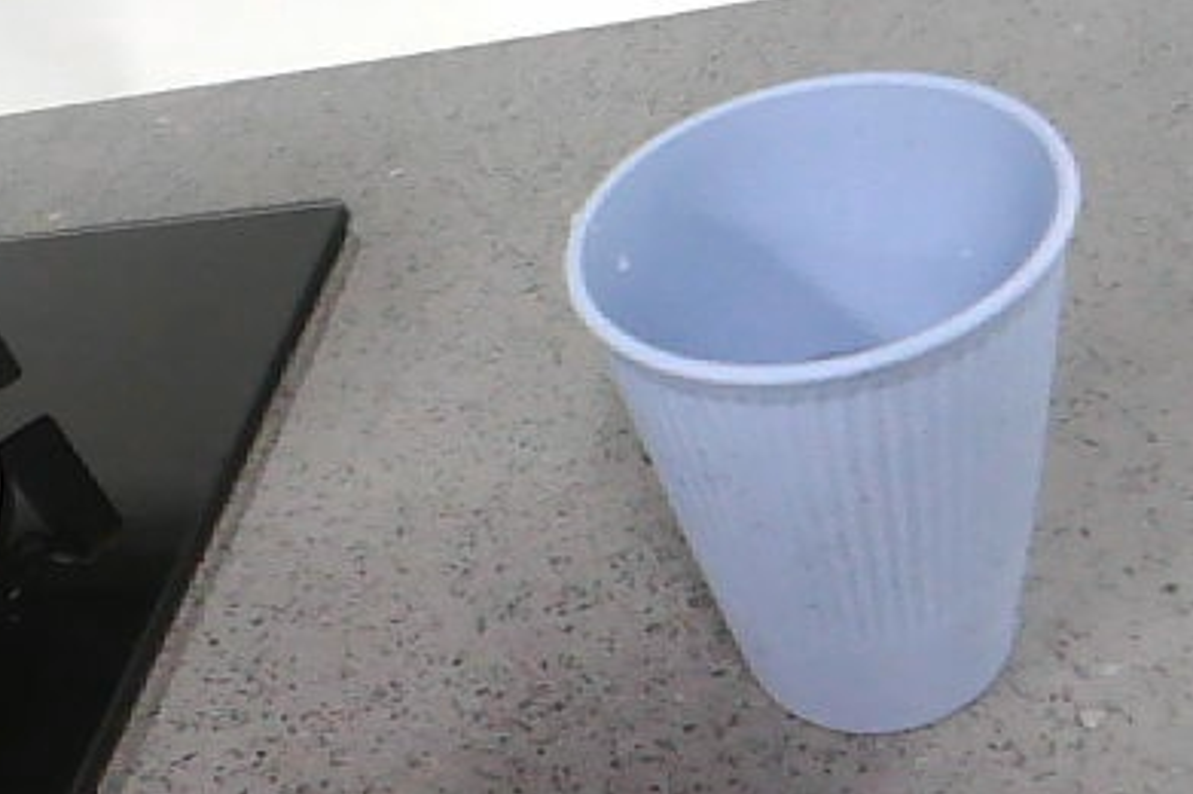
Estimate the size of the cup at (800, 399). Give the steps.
True span ≈ 12.0 cm
Endpoints: (763, 690), (843, 75)
Span in the image = √((843 - 763)² + (690 - 75)²) = 620 px
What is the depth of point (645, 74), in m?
0.510
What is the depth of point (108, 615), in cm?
38.2
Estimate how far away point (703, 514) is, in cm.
25.9
